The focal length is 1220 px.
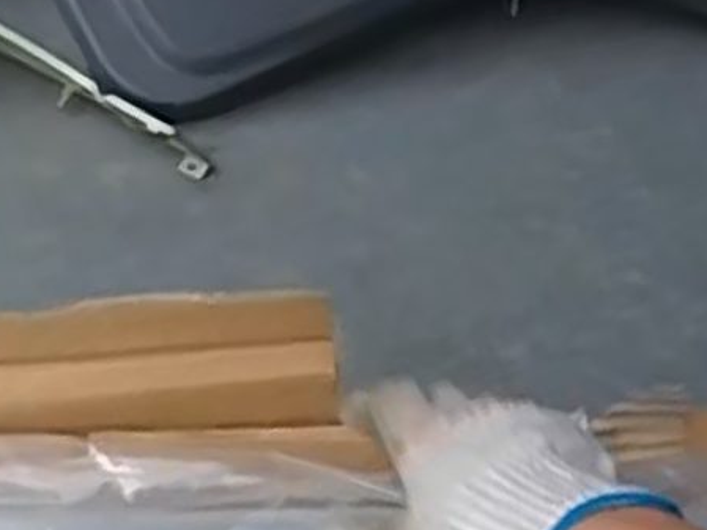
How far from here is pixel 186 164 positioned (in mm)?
1064

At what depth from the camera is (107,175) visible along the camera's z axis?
3.453 ft

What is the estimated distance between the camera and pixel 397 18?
1.179 metres

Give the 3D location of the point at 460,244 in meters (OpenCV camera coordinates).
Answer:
(0.087, -0.017, 0.987)

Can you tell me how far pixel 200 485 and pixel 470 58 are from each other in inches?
29.43

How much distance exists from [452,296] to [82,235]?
1.010 ft

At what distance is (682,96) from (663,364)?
16.26 inches

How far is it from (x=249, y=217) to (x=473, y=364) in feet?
0.805

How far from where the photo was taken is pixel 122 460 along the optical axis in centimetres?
54.8

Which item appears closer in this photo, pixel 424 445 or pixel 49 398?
pixel 424 445

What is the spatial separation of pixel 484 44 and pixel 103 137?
392 mm

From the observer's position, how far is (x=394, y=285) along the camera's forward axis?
3.091 ft

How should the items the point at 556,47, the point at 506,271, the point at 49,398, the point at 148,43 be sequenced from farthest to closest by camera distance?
the point at 556,47 > the point at 148,43 > the point at 506,271 > the point at 49,398

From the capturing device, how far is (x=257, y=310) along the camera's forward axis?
58.7cm

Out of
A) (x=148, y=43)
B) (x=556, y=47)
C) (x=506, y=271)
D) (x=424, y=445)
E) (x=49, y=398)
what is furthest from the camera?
(x=556, y=47)

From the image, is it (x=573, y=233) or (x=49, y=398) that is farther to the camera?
(x=573, y=233)

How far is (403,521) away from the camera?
0.498 metres

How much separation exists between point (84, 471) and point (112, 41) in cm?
63.7

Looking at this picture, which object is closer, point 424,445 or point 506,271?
point 424,445

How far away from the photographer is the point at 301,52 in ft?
3.784

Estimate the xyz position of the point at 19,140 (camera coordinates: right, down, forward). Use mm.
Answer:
(-298, -112, 1084)

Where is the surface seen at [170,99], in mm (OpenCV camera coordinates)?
(-167, -151, 1105)

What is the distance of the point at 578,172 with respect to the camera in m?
1.050
